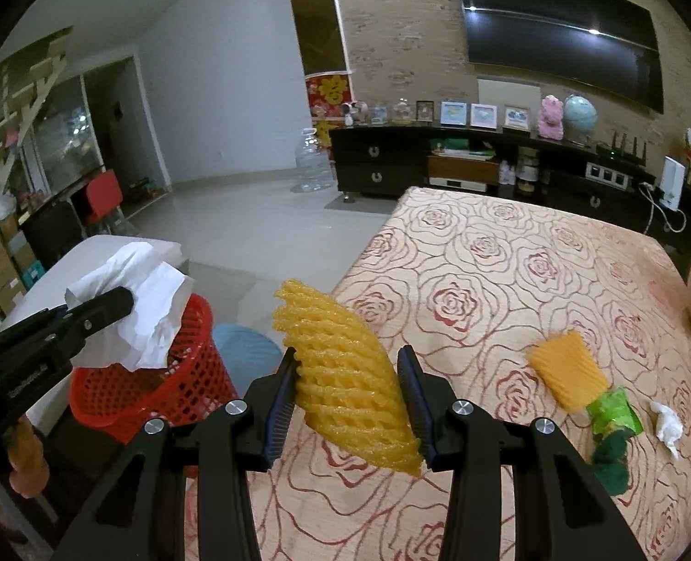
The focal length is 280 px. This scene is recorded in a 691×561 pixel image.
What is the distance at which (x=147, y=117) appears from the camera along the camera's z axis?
2.459m

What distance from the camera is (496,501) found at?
0.040m

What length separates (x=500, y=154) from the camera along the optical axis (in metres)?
1.169

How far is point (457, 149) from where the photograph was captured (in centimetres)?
120.2

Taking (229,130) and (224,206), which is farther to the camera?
(229,130)

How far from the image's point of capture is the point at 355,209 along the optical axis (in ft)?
4.978

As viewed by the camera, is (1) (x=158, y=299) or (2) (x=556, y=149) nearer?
(1) (x=158, y=299)

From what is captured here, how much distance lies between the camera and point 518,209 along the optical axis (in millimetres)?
490

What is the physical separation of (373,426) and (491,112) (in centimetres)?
140.0

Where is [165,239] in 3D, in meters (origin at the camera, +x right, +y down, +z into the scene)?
(-1.322, -0.308, 1.766)

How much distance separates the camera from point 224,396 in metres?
0.272

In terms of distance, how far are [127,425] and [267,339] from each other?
0.315 metres

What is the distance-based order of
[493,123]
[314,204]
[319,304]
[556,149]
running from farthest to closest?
[314,204], [493,123], [556,149], [319,304]

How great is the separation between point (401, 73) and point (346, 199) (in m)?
0.881

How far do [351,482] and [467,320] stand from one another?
20.8cm

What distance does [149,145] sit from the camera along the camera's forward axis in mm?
2738

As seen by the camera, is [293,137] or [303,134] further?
[293,137]

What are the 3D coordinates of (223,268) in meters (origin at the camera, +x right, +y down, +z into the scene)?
(-0.580, -0.060, 1.269)

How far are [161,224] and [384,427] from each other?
2.634 metres

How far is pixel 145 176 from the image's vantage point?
3166 millimetres

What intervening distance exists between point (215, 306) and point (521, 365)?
106.1cm

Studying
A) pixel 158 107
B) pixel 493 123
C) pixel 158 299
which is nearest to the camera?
pixel 158 299

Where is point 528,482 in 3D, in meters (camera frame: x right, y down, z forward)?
(0.048, 0.052, 0.048)
